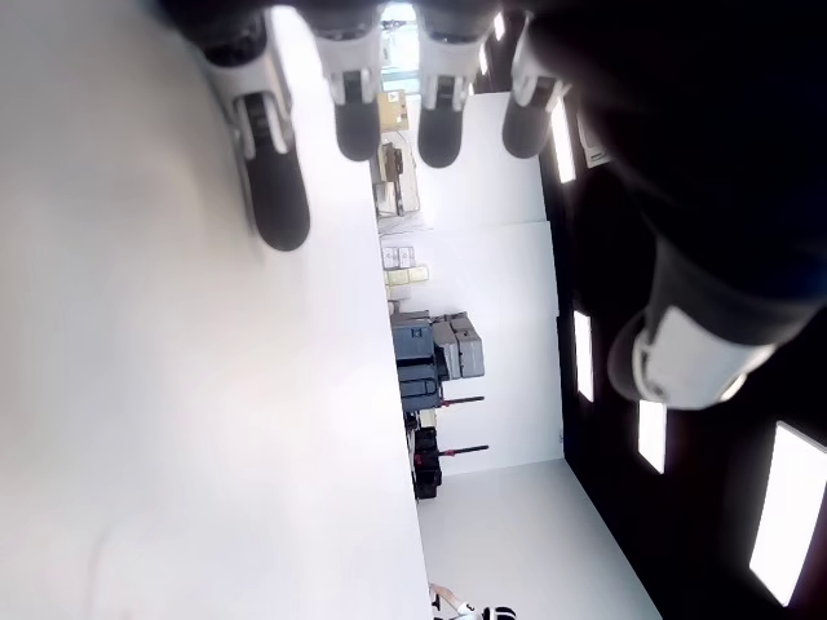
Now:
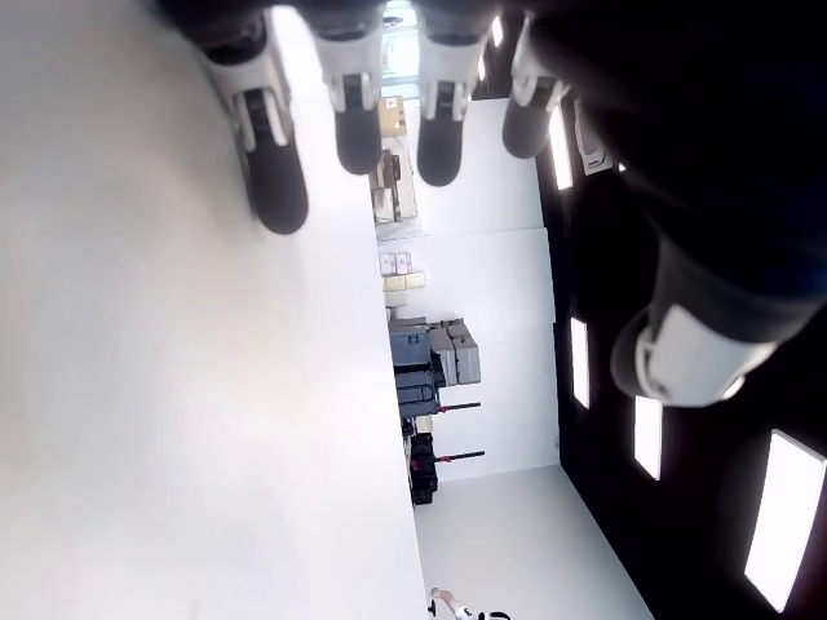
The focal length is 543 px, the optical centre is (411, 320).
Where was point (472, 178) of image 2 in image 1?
[475, 172]
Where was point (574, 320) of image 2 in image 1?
[577, 314]
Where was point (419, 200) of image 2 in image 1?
[421, 194]
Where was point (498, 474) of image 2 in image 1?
[502, 468]
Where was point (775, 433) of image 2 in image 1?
[780, 425]
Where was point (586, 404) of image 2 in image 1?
[590, 398]
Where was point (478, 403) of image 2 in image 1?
[482, 397]
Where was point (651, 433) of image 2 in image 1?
[656, 427]
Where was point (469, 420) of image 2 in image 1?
[473, 414]
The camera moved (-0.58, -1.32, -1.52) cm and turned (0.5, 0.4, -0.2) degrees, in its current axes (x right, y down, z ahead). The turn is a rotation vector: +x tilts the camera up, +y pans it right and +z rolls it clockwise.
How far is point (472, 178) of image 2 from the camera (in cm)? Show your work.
In image 1: (475, 172)
Lens distortion: small
Without the rotation = (475, 172) rotated by (-0.5, -0.4, 0.2) degrees = (472, 177)
Shift in y = 177 − 178 = -1 px, too small to triangulate
Depth by eye ≈ 433.3 cm
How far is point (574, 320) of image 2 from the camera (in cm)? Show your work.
In image 1: (577, 314)
Lens distortion: small
Without the rotation = (577, 314) rotated by (-0.5, -0.4, 0.2) degrees = (573, 319)
Shift in x = 573 − 574 = -1 px, too small to triangulate
Depth by eye ≈ 426.8 cm
